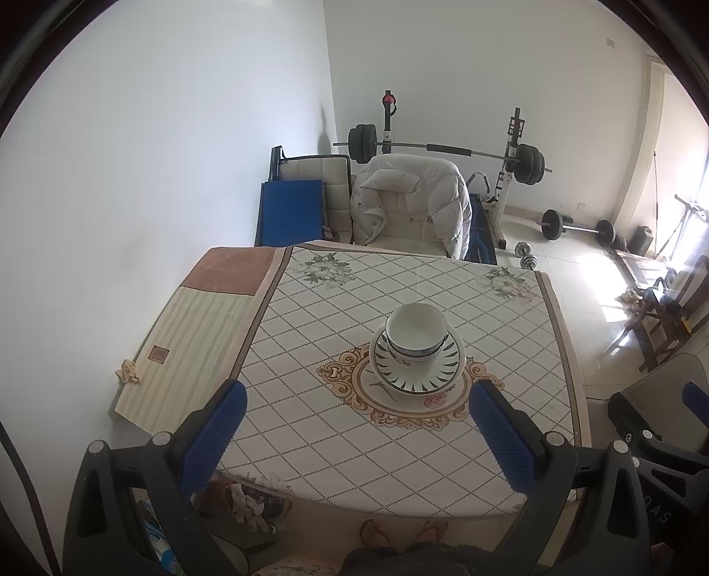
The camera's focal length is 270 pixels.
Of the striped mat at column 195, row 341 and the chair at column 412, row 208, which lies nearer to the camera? striped mat
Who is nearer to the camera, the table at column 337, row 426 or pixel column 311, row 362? table at column 337, row 426
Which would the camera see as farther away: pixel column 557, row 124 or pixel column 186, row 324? pixel column 557, row 124
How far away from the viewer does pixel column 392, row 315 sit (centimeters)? 51.1
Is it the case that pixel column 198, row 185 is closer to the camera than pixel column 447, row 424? no
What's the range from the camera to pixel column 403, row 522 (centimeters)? 80.8
